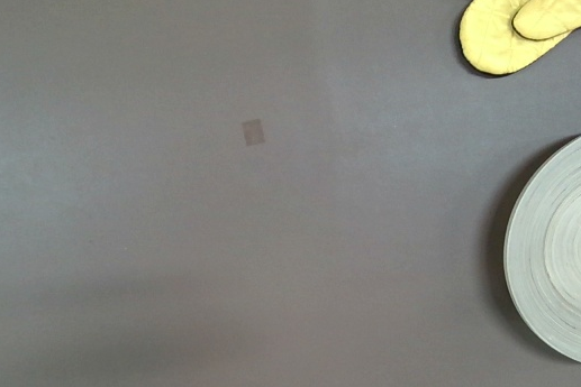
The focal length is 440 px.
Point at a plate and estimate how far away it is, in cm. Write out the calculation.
Position in the image: (564, 232)
Opposite edges: (564, 147), (564, 353)
Size in the image = 353 - 147 = 206 px
Physical size ≈ 25.0 cm
Distance = focal length * physical size / size in the image = 440 * 25.0 / 206 = 53.4 cm
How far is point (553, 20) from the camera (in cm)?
49.2
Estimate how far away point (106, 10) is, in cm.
52.7
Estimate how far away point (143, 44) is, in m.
0.53
